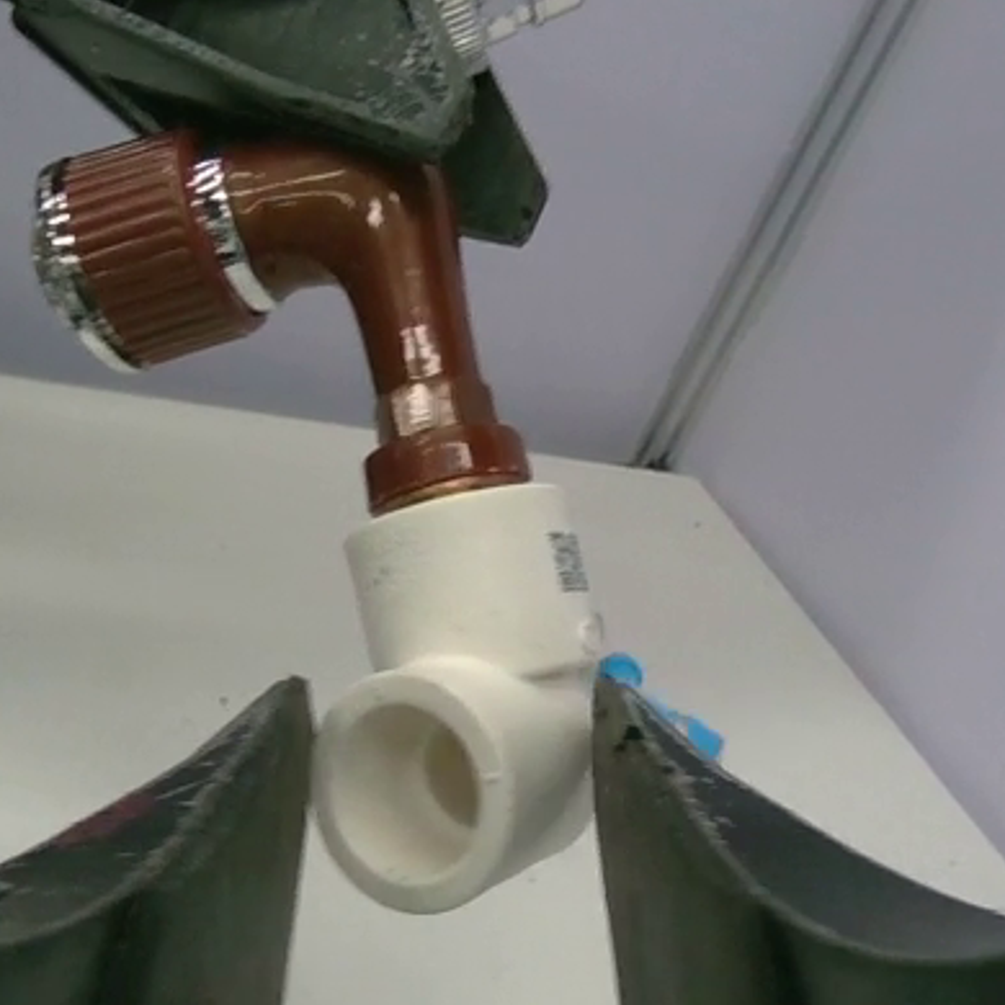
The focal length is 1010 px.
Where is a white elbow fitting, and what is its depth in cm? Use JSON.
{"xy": [457, 756], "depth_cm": 14.5}
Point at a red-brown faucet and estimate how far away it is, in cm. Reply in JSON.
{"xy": [168, 243], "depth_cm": 16.8}
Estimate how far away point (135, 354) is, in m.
0.181
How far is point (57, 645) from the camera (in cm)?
49.6
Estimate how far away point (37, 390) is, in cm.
66.3
